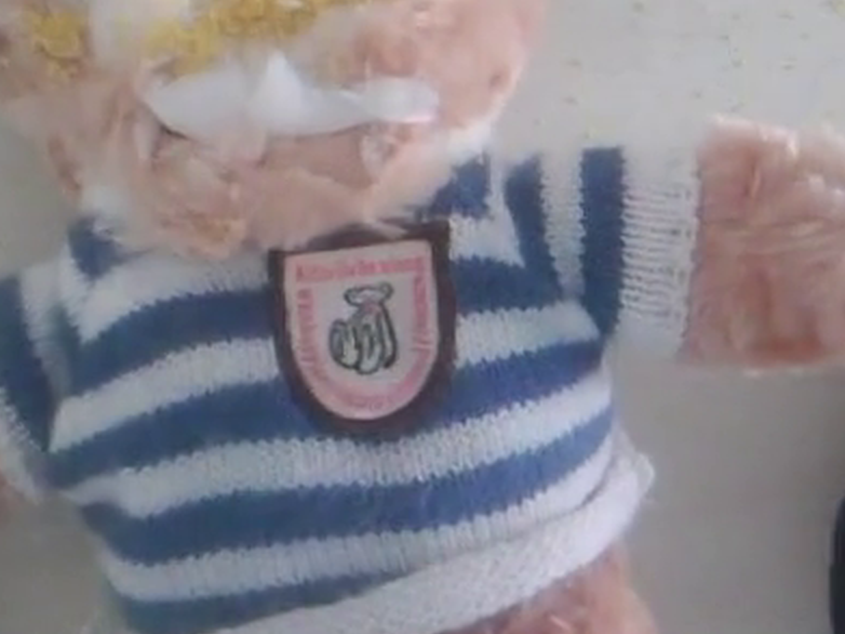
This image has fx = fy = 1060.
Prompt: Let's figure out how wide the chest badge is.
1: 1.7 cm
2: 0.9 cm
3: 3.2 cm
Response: 3

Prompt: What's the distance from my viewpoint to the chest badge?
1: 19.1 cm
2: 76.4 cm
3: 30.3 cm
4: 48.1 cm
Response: 1

